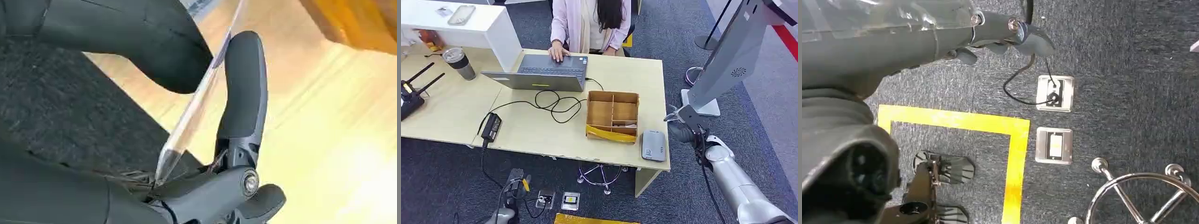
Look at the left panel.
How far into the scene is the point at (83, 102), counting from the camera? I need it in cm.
It's roughly 103 cm from the lens.
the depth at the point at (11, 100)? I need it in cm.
Maybe 96 cm.
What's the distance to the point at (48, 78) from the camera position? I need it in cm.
Estimated at 97 cm.
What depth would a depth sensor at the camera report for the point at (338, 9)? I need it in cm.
The depth is 24 cm.
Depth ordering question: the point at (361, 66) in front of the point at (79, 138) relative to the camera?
Yes.
